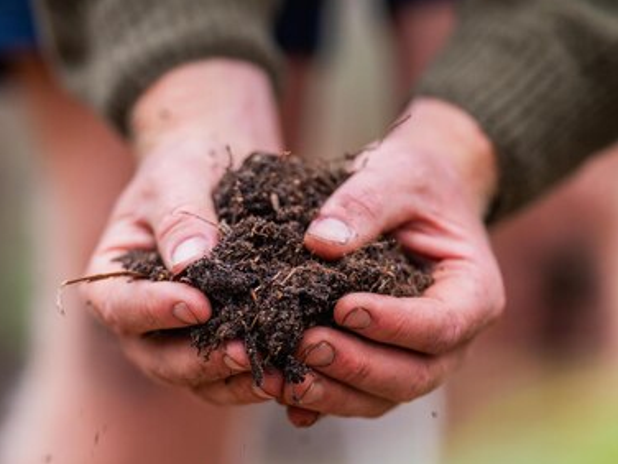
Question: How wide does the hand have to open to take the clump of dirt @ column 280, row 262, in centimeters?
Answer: About 11.9 cm

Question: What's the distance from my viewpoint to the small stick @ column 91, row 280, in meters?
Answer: About 0.807 m

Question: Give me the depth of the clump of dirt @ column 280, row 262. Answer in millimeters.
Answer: About 781 mm

